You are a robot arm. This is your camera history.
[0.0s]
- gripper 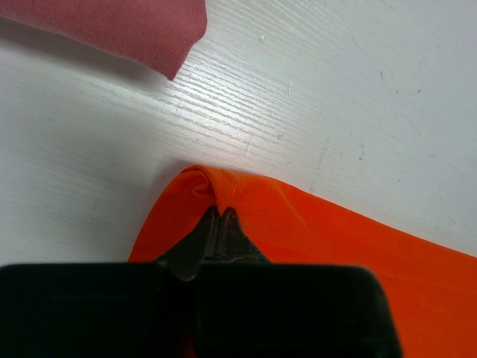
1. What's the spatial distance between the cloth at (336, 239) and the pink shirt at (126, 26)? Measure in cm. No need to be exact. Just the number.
19
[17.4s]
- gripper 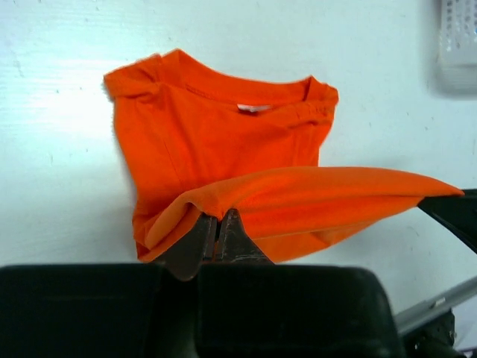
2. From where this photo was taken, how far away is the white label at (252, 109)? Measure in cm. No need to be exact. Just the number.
33
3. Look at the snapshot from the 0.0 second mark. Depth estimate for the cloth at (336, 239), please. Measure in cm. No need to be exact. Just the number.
22
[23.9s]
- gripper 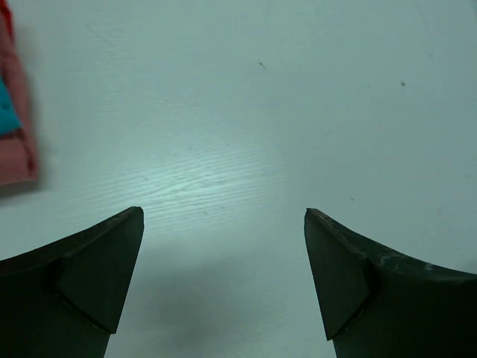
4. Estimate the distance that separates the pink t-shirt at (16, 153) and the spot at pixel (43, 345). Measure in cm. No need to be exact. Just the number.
22
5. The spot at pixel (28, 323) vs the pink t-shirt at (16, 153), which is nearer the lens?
spot at pixel (28, 323)
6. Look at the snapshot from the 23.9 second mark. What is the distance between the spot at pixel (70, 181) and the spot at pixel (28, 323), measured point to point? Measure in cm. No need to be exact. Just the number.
25
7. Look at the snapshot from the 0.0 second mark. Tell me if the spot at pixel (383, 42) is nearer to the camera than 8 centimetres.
no
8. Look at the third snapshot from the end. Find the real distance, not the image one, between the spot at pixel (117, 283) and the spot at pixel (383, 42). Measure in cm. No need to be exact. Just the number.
23
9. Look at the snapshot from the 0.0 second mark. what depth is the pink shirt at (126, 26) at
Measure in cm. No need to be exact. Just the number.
10
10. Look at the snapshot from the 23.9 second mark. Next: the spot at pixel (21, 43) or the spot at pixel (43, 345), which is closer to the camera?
spot at pixel (43, 345)
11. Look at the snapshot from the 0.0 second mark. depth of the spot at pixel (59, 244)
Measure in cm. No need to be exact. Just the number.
17
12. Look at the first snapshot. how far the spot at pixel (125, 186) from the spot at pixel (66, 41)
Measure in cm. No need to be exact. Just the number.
8
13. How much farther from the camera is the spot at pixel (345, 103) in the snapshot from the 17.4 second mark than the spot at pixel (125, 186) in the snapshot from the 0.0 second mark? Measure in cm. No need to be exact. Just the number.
21
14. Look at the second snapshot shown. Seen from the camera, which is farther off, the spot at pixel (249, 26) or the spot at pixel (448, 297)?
spot at pixel (448, 297)
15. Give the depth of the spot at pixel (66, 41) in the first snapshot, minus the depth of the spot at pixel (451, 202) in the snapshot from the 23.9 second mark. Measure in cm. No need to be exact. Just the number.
-24
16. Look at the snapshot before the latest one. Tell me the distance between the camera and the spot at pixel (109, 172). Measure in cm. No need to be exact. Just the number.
27
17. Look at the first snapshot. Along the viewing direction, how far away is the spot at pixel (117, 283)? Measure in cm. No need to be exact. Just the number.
3
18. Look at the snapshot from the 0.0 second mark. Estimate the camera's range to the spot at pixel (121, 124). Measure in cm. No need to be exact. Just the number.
17
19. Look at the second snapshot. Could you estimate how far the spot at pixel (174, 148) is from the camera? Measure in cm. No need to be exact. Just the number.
30
